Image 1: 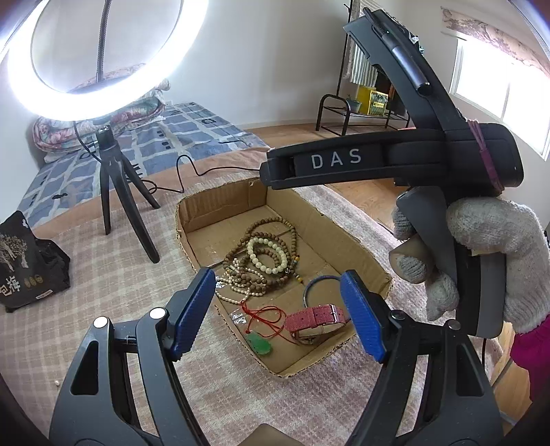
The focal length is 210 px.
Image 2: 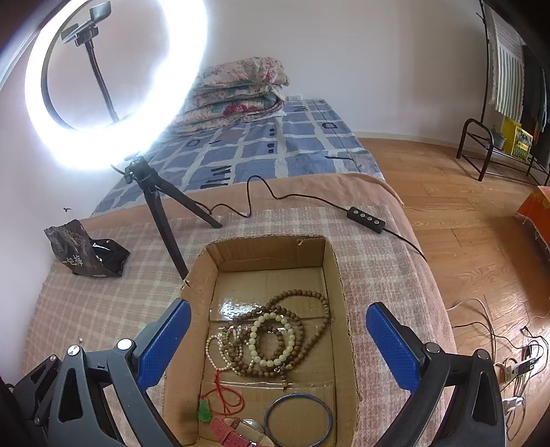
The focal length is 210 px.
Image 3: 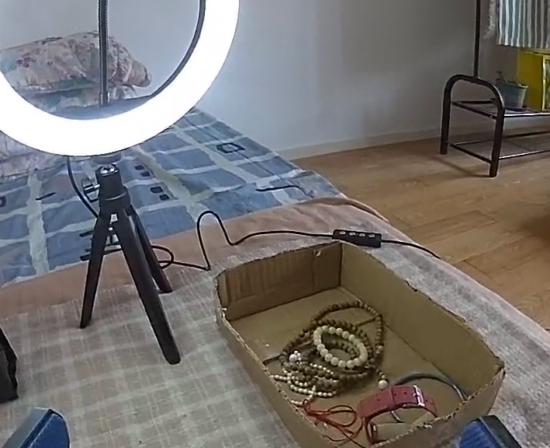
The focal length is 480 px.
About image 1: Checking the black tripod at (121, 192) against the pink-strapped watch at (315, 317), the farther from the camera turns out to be the black tripod.
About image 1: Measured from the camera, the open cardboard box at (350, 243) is 25.7 cm away.
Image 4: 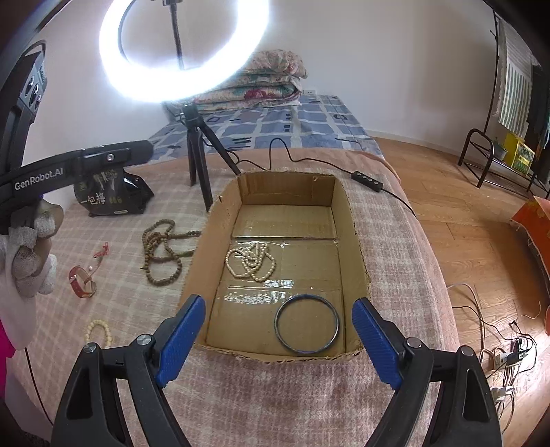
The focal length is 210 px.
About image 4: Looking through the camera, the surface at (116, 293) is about 25.6 cm away.
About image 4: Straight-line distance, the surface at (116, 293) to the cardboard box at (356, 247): 35.1 cm.
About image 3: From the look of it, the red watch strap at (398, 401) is 32.5 cm from the camera.
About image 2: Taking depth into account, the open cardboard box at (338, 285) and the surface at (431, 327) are 15.3 cm apart.
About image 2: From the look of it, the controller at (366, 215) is 34.1 cm from the camera.
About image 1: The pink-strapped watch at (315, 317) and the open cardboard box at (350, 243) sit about 11.8 cm from each other.
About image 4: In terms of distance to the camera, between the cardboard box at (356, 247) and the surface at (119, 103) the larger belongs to the surface at (119, 103).
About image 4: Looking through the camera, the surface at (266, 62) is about 74.1 cm away.
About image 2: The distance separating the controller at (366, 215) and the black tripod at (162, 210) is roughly 32.7 cm.
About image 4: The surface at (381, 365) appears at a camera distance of 7.1 cm.
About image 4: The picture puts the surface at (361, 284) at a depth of 19.5 cm.
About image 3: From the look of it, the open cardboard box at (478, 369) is 38.2 cm from the camera.
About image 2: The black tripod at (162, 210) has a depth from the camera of 26.9 cm.
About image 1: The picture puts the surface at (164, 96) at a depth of 116.0 cm.
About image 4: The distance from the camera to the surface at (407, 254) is 27.4 cm.
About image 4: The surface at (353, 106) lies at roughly 128.2 cm from the camera.
